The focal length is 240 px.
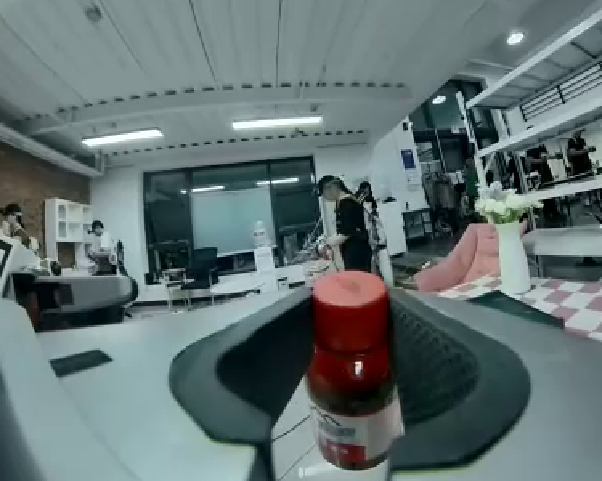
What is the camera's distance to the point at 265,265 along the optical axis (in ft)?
14.571

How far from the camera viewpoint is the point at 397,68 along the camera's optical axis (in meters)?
2.357

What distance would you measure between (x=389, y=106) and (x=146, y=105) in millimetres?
3615

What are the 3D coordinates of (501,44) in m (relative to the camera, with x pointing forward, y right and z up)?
(3.572, 5.239, 4.957)

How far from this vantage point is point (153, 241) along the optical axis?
492.0cm

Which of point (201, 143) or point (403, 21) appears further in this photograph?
point (201, 143)

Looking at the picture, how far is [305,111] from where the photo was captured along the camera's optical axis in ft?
11.363

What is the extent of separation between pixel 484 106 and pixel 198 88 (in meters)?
3.200

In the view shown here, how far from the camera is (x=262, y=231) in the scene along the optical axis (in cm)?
463.5

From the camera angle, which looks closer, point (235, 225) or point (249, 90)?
point (249, 90)

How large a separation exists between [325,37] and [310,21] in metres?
0.269

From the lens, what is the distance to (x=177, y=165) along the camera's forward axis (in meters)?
4.694

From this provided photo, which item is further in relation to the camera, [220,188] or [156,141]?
[220,188]

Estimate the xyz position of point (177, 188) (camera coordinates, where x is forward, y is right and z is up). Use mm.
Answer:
(4891, -2607, 970)

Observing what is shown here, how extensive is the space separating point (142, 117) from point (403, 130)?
5155 mm

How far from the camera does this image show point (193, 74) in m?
2.281

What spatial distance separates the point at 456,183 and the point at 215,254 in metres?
5.402

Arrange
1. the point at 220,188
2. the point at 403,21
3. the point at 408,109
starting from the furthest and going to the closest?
the point at 220,188 → the point at 408,109 → the point at 403,21

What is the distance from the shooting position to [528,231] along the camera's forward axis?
1581 millimetres

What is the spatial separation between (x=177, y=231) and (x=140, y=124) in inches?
89.13

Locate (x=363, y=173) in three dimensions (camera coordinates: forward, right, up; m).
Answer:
(4.770, 1.285, 1.356)

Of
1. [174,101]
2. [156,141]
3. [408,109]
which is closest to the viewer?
[174,101]

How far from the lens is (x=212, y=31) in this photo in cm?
165.0
